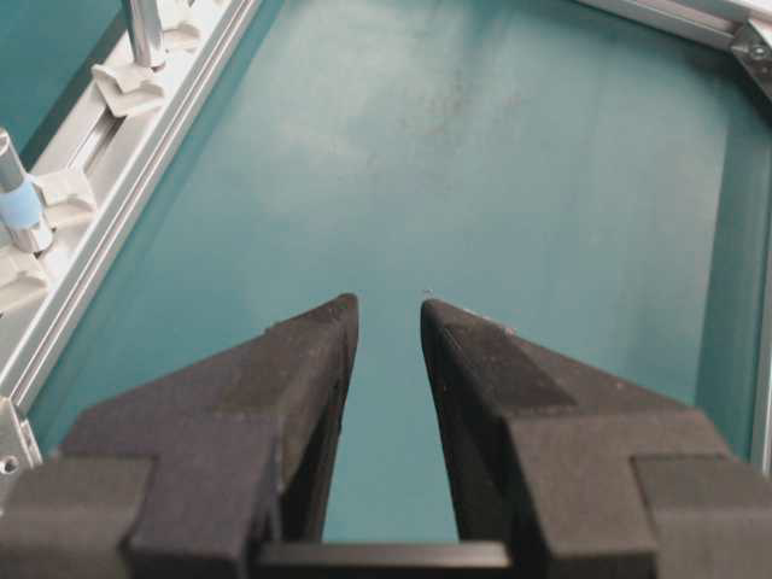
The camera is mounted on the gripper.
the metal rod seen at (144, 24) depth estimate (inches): 10
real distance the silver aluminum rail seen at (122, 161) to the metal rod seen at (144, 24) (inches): 2
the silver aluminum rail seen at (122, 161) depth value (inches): 10
